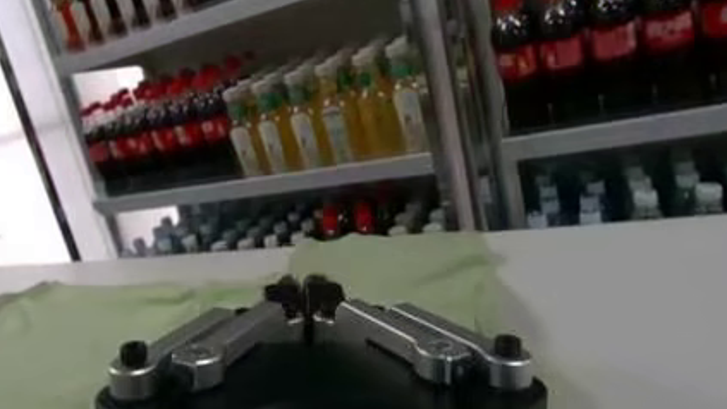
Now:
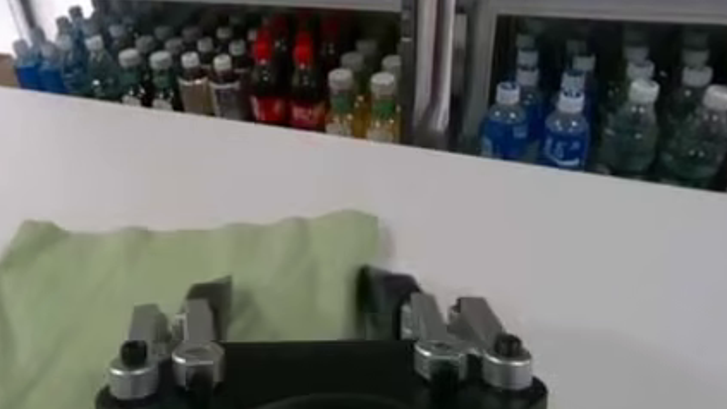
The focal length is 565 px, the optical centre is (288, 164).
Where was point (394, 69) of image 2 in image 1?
[439, 220]
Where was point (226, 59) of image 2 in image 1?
[299, 234]
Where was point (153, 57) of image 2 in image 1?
[240, 244]
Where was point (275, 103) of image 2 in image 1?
hidden
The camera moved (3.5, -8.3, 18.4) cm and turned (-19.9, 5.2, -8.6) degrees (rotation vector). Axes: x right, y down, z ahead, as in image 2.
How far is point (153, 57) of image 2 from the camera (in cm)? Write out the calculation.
Same point in image 1: (240, 244)
Lens distortion: small
Corrected for the turn = (240, 244) rotated by (19.9, -5.2, 8.6) degrees = (190, 34)
Shift in x = 190 - 153 = 37 px
Pixels from centre = 190 - 288 = -98 px
Depth = (focal length * move right - pixels from centre * move ahead) / shift = (565 * 3.5 - (-98) * 18.4) / 37 = (1977.5 - (-1803.2)) / 37 = 3780.7 / 37 = 102.2 cm
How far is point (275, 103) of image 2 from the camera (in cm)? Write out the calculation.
Same point in image 1: hidden, so can't triangulate
Depth ~ 89.0 cm
